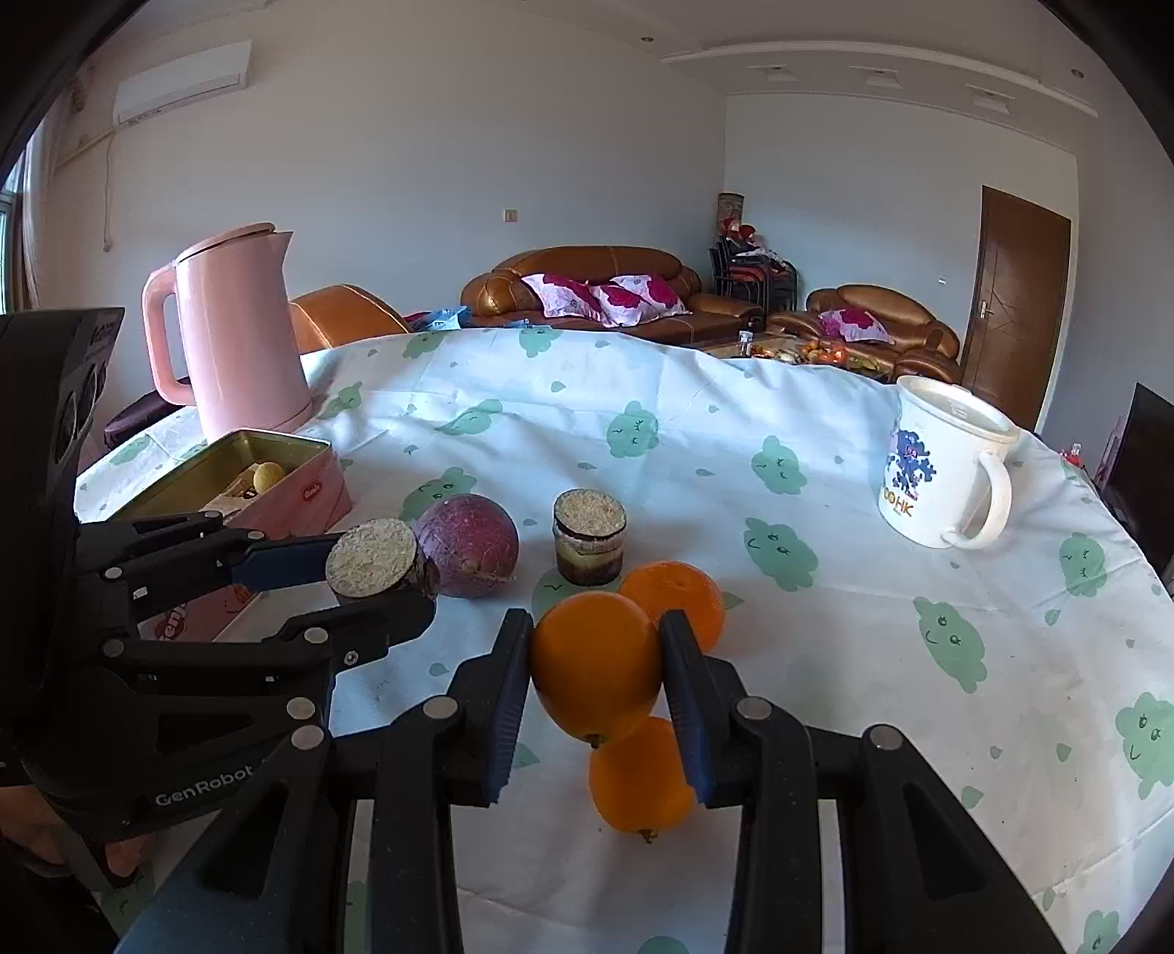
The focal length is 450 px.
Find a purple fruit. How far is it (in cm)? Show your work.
Pixel: (467, 534)
Edge pixels: (451, 497), (491, 591)
Apparent size = √((491 − 451)² + (591 − 497)²) = 102 px
True size ≈ 4.6 cm
Depth = focal length × true size ÷ apparent size = 450 × 4.6 ÷ 102 = 20.3 cm
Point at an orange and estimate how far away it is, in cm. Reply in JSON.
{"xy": [593, 647], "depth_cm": 10.2}
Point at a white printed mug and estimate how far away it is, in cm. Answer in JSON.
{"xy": [952, 442], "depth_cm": 20.5}
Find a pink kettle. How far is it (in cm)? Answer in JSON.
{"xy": [250, 395], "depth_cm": 34.5}
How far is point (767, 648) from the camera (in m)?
0.18
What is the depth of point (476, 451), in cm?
33.7
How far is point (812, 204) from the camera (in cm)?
309.5
